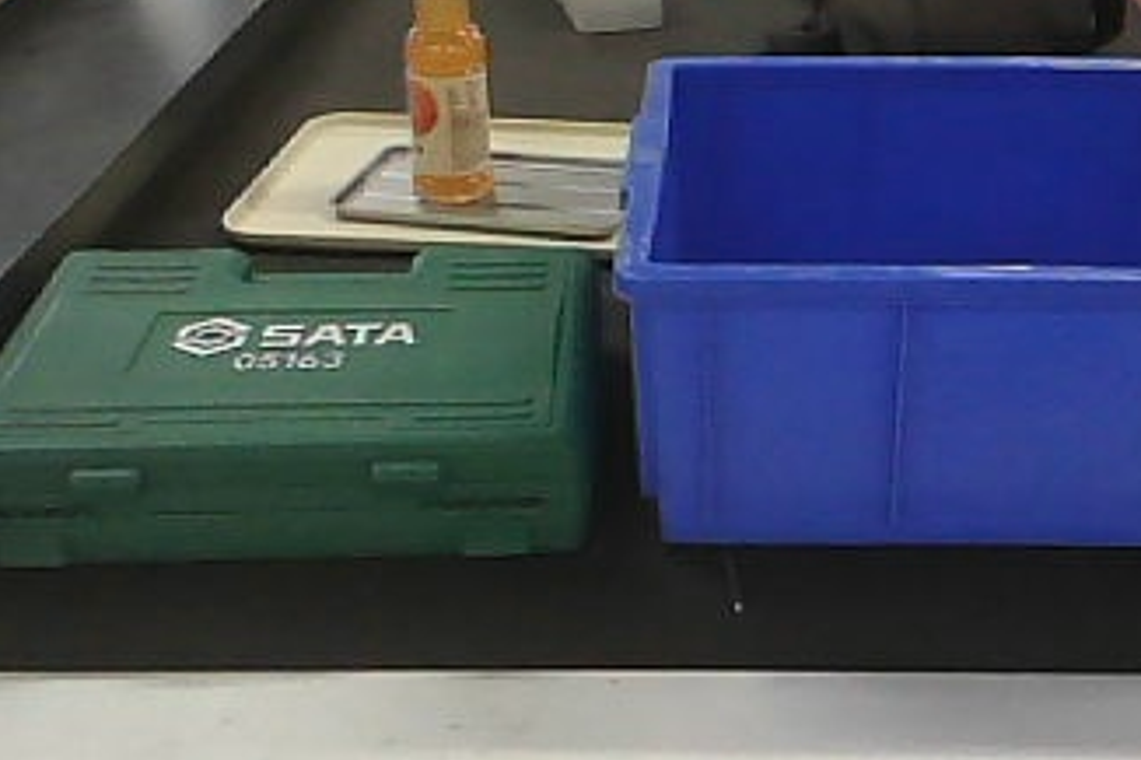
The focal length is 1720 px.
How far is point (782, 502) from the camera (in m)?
0.933
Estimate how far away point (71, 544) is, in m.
0.927
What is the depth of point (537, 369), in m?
0.984
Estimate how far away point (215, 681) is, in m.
0.917
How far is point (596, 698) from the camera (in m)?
0.901
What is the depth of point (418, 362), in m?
0.990
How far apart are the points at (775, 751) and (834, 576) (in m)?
0.114
